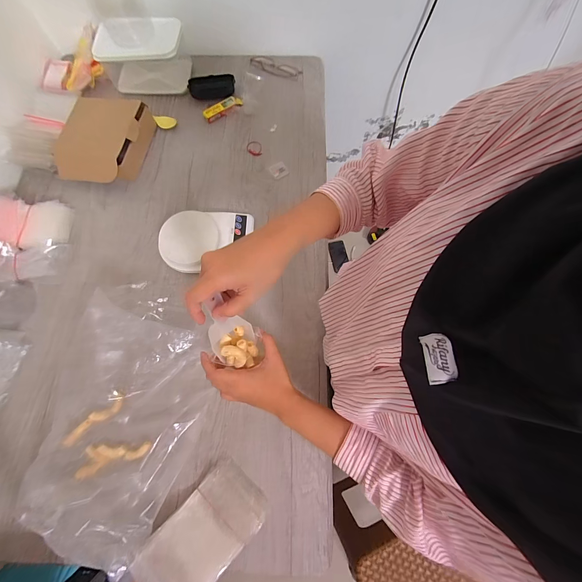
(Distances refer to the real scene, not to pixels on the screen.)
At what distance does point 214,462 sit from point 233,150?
642mm

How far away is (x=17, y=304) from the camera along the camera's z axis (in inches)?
21.21

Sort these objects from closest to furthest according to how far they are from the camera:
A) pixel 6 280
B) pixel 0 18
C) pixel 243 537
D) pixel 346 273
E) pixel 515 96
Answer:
pixel 515 96 → pixel 346 273 → pixel 243 537 → pixel 6 280 → pixel 0 18

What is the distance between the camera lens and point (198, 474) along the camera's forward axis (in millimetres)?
449

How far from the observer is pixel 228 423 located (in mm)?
473

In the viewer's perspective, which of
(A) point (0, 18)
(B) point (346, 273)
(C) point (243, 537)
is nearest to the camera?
(B) point (346, 273)

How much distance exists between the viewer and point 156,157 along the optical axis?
25.19 inches

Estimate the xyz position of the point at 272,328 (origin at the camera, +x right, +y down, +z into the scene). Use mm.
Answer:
(-33, 70, 514)

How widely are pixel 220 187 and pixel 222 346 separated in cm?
40.0

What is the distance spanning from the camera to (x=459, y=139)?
0.788 ft

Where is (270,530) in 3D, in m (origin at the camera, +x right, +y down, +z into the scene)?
(-0.032, 0.369, 0.431)

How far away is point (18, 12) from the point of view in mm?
679

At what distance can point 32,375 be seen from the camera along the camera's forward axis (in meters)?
0.508

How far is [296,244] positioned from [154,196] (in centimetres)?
46.9

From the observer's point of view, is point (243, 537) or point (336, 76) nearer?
point (243, 537)

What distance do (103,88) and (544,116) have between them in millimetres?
915

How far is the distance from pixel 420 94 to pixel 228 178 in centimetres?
69.5

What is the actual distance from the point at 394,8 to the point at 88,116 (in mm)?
733

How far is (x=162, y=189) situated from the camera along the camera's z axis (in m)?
0.616

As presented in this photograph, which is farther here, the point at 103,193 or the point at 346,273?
the point at 103,193

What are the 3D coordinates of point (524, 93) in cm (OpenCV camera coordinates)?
(16.5, -13.9, 19.8)

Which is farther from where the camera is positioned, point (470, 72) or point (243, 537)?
point (470, 72)

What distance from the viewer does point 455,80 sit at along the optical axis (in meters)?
0.826
